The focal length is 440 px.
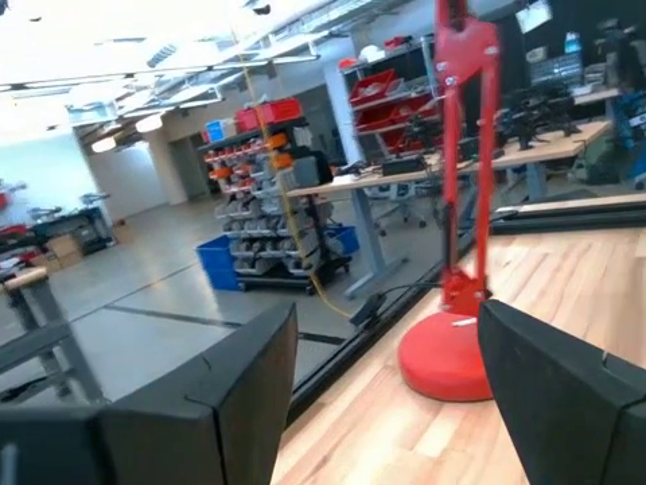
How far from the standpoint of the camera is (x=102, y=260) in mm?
5574

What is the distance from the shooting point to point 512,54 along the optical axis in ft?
15.568

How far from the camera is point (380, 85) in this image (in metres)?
5.524

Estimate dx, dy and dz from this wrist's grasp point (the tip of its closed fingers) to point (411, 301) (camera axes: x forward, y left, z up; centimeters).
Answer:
(49.1, -10.6, -6.1)

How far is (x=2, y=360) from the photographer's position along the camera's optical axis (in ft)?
8.242

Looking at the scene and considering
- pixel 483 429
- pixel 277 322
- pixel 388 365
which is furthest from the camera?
pixel 388 365

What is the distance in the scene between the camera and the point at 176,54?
5.452m

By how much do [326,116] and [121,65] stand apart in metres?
2.513

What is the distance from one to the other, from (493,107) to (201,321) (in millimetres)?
3400

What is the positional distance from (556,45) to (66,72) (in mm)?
5401

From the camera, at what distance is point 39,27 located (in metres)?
4.450

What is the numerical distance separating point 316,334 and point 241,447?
9.017 feet

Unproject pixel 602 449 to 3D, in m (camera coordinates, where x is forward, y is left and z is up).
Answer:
(0.060, -0.041, -0.030)

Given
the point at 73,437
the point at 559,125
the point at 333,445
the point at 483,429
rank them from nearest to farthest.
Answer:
1. the point at 73,437
2. the point at 483,429
3. the point at 333,445
4. the point at 559,125

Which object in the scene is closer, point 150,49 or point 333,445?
point 333,445

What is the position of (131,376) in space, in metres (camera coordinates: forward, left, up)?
(2.884, 1.235, -0.868)

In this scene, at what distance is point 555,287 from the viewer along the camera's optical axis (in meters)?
0.534

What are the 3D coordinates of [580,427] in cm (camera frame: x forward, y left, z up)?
(6.4, -4.0, -2.9)

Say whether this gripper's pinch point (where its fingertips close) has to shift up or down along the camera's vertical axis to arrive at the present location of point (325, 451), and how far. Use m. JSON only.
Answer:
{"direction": "down", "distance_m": 0.162}

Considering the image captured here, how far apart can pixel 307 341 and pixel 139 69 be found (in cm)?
432.8

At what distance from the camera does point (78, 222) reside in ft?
17.517

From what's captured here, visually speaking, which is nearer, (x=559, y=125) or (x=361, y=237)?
(x=559, y=125)

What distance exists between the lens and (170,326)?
11.718ft

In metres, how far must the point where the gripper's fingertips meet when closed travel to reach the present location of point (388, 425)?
0.316

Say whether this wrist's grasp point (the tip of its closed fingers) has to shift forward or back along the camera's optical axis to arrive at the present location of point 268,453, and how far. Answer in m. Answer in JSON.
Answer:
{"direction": "back", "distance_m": 0.026}

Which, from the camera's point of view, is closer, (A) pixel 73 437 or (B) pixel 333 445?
(A) pixel 73 437

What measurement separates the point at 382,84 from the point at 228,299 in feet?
11.217
